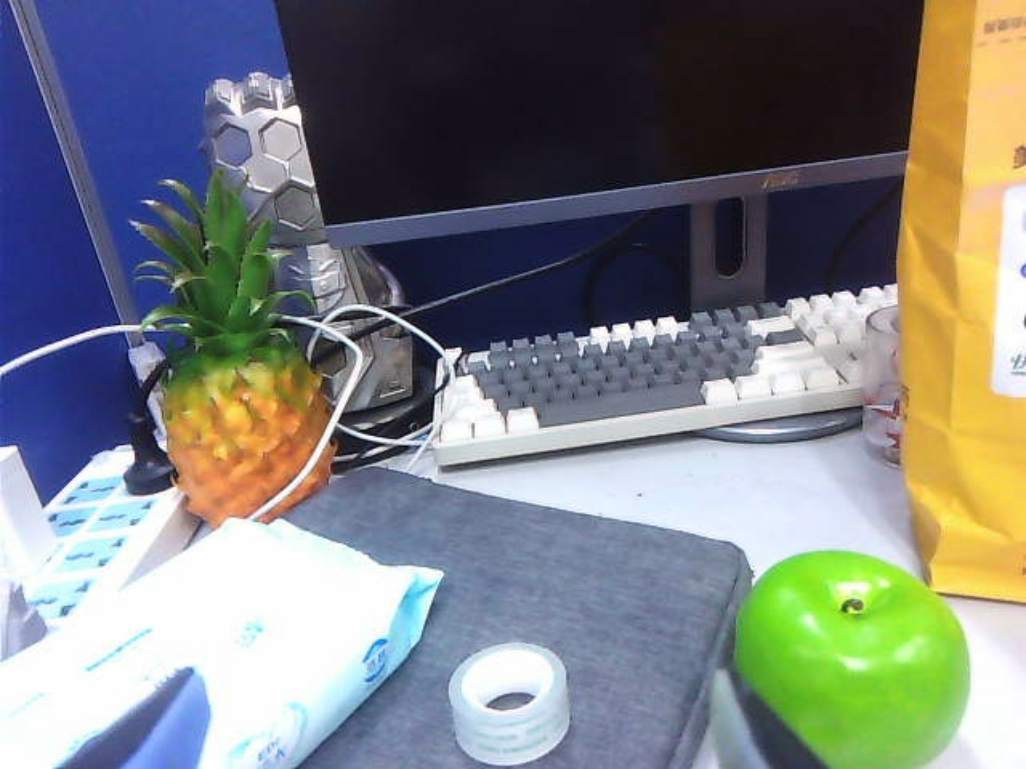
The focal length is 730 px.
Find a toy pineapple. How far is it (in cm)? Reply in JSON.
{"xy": [242, 418], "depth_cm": 43.1}
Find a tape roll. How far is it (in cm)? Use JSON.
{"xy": [508, 702], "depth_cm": 29.1}
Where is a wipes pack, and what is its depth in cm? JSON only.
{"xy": [242, 640], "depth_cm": 29.4}
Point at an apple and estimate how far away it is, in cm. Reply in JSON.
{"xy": [852, 656], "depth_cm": 24.4}
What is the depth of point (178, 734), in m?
0.09
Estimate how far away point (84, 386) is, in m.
0.56
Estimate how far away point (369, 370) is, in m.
0.55
